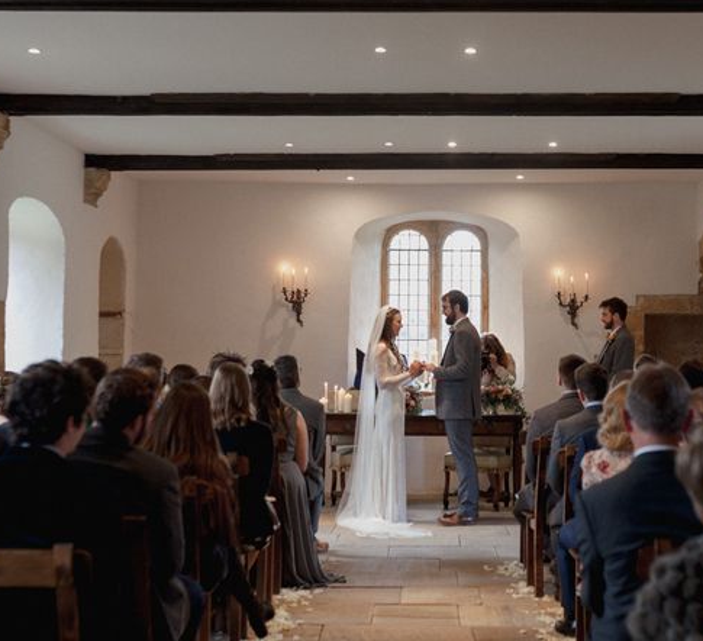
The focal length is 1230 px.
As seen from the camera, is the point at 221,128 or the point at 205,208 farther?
the point at 205,208

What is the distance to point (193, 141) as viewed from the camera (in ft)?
38.4

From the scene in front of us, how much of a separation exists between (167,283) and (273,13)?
7409mm

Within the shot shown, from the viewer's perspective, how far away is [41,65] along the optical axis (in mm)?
8672

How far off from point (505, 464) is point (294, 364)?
3928mm

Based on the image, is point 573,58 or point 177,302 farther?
point 177,302

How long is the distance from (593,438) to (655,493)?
2.45m

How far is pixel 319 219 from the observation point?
14.1m

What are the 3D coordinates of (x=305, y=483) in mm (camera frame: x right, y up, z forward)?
(-281, -992, 7522)

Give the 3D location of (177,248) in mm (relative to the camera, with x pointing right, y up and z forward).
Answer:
(-2002, 827, 14286)

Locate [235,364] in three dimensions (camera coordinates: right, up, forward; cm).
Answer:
(-54, -21, 580)

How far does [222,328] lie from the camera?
14.2 metres

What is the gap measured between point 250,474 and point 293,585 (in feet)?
5.88

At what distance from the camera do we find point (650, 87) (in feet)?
29.5

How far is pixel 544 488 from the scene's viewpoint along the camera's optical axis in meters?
6.96

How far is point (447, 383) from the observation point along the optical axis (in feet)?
34.0

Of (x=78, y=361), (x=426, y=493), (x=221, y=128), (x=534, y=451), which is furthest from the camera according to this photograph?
(x=426, y=493)

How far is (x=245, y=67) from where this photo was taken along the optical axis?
859 centimetres

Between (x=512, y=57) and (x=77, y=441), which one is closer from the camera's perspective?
(x=77, y=441)

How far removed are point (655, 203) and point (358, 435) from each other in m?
5.83

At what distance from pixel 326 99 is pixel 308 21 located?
6.95 ft

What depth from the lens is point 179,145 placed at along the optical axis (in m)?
12.0

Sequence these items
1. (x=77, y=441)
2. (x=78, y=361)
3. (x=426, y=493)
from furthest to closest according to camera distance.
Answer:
(x=426, y=493) > (x=78, y=361) > (x=77, y=441)
